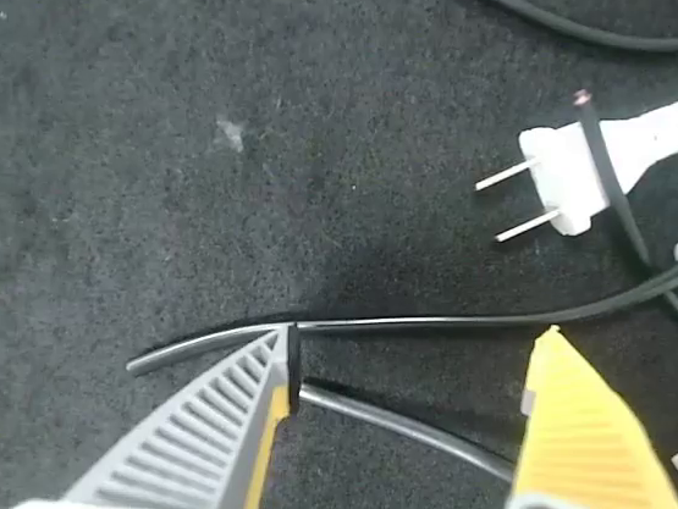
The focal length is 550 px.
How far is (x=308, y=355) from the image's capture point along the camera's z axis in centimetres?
13.8

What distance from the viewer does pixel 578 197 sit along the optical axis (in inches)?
4.65

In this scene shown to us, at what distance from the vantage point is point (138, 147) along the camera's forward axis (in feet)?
0.425

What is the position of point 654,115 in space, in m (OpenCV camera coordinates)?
(0.066, -0.029, 0.120)

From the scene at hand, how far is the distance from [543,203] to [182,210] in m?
0.083

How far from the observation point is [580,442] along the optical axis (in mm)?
88

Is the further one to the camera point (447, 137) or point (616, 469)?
point (447, 137)

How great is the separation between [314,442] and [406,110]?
0.279 ft

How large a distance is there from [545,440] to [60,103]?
0.404ft

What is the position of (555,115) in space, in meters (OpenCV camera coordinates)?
(0.049, -0.031, 0.127)

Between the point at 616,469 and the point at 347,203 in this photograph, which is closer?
the point at 616,469

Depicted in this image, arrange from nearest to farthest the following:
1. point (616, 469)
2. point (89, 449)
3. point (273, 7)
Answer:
point (616, 469) → point (273, 7) → point (89, 449)

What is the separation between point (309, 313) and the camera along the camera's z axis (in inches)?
5.35

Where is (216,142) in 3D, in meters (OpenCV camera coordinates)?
(-0.029, -0.026, 0.129)

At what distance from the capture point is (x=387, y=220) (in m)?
0.132

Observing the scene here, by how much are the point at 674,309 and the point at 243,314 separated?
0.103m

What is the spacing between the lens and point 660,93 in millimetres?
126

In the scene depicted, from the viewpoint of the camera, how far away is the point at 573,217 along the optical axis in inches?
4.69

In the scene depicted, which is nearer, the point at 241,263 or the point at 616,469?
the point at 616,469

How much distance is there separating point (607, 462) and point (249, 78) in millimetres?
102

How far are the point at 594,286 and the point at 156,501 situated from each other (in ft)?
0.349

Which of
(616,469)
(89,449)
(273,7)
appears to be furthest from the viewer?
(89,449)

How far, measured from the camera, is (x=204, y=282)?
135 mm
